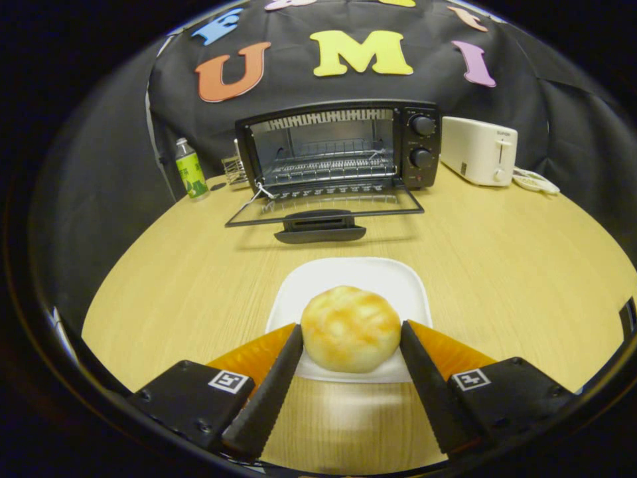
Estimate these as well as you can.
Distance of the white toaster at pixel (478, 149) from the lens? Round it. -> Roughly 31 cm.
54 cm: is pixel (295, 247) farther than that from the camera? -> No.
Find the depth of the pale wooden table at pixel (504, 265). Round it. -> Roughly 18 cm.
Between the round golden bun at pixel (350, 328) and the green-labelled bottle at pixel (191, 170), what's closest to the camera? -> The round golden bun.
Estimate the distance between the camera and the black toaster oven at pixel (338, 147). Round it. -> Roughly 50 cm.
How far into the scene is pixel (184, 209), counting from the camera? Round it. -> Roughly 51 cm.
